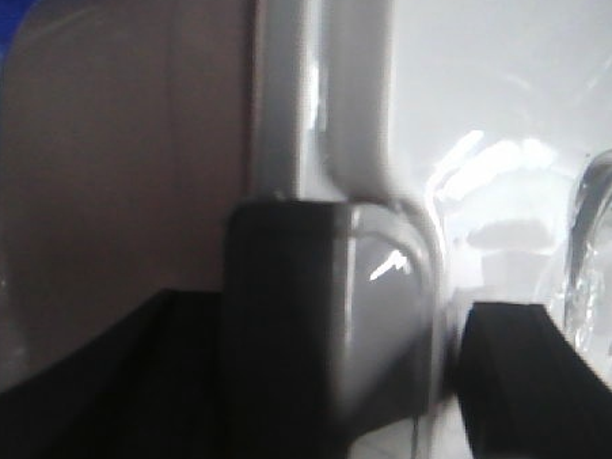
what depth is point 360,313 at 9.6 centimeters
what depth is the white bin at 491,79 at 12.3 centimeters
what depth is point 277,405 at 9.5 centimeters
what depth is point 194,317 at 10.1 centimeters
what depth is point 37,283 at 14.4 centimeters
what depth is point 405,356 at 10.4 centimeters
